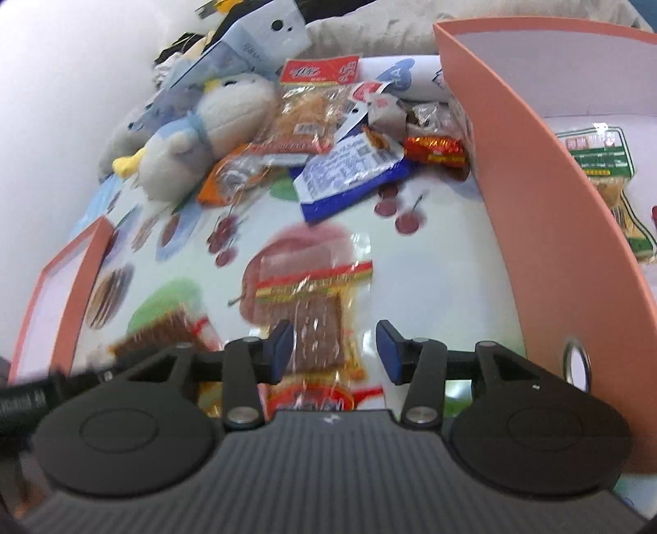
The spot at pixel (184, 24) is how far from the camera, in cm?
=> 140.3 centimeters.
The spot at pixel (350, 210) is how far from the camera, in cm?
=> 25.7 centimeters.
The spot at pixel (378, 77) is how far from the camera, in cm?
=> 31.2 centimeters.
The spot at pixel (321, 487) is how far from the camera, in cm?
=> 3.8 centimeters.
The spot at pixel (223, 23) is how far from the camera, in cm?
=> 54.1 centimeters.
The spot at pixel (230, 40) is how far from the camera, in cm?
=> 30.0 centimeters.
